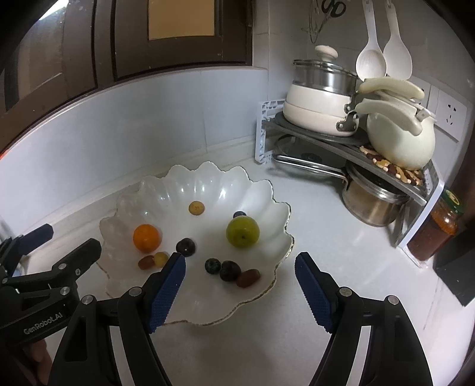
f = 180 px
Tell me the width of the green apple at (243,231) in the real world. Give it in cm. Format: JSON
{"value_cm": 4.7}
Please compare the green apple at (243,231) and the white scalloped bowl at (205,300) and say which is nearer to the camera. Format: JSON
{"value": "white scalloped bowl"}
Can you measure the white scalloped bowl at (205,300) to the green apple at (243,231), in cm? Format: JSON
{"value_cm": 10.6}
